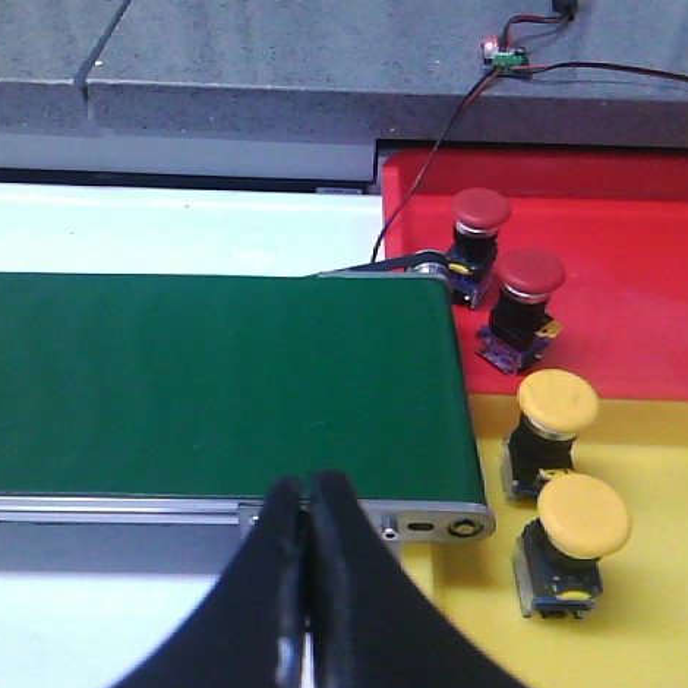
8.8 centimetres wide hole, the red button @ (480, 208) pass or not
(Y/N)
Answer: Y
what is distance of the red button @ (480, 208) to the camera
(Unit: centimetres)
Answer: 45.6
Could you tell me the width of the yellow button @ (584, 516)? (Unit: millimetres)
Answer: 37
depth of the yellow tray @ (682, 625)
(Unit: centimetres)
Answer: 34.8
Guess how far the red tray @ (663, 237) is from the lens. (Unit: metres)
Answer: 0.554
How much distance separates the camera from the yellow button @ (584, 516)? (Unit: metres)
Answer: 0.303
